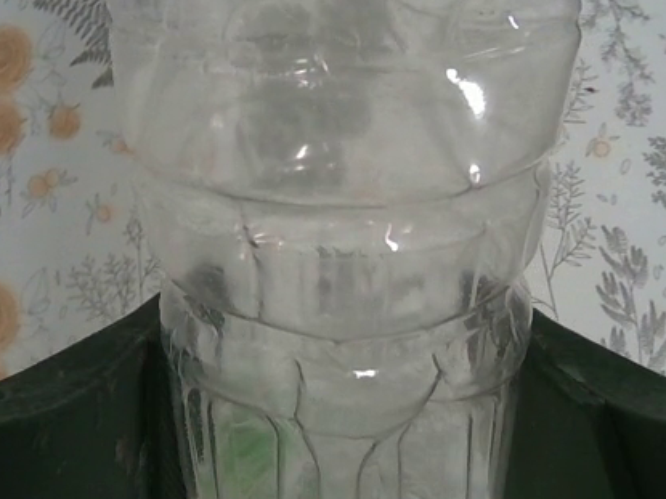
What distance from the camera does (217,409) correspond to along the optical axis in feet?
0.316

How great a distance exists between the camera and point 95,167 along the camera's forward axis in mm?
345

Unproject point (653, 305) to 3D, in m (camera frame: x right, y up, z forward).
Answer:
(0.156, -0.027, 0.305)

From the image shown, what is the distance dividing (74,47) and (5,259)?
4.92 inches

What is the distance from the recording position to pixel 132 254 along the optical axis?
0.340 metres

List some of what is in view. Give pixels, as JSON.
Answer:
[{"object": "clear bottle", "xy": [342, 138]}]

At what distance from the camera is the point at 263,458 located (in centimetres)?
9.4

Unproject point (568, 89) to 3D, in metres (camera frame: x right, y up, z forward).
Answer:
(0.120, 0.082, 0.313)

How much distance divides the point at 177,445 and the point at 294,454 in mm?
26

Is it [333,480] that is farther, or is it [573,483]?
[333,480]

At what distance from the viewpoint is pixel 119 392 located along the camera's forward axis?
0.083m

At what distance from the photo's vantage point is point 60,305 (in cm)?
34.5

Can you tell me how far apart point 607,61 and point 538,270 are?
11.2 cm

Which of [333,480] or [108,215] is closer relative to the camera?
[333,480]

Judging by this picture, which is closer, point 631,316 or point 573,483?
point 573,483

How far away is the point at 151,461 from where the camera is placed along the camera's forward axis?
0.096 metres

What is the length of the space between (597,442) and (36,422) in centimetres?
5.6

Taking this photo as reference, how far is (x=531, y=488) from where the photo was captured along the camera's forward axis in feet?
0.293
